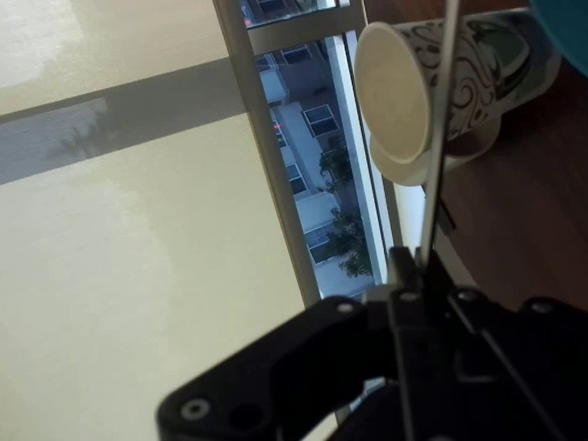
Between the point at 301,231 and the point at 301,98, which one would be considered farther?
the point at 301,98

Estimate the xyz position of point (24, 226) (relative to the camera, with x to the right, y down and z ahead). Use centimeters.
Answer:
(-40.4, 0.9, 71.2)

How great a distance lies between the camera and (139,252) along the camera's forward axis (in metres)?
0.78

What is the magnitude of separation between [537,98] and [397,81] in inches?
4.71

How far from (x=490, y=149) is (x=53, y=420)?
2.790ft

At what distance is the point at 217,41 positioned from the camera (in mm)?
711

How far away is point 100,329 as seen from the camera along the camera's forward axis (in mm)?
799

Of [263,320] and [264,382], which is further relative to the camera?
[263,320]

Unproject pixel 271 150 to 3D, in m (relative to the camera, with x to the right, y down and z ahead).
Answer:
(-0.038, -0.121, 0.782)

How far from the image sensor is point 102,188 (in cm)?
72.8

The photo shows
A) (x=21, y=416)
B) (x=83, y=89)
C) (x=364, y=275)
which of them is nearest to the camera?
(x=83, y=89)

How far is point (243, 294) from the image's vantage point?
0.86m

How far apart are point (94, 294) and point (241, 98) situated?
0.41m

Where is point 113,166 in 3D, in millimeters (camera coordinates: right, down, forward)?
(-278, -83, 723)

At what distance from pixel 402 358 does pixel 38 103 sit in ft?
2.36

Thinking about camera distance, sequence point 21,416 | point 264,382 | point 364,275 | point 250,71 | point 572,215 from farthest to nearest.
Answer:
point 364,275, point 21,416, point 250,71, point 572,215, point 264,382

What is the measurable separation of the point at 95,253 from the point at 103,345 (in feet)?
0.56

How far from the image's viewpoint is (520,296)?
1.296 feet

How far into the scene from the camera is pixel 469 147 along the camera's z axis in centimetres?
33.0

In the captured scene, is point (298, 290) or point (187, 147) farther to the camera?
point (298, 290)

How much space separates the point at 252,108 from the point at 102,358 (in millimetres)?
506

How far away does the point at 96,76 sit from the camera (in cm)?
67.8

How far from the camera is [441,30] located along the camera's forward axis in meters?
0.25
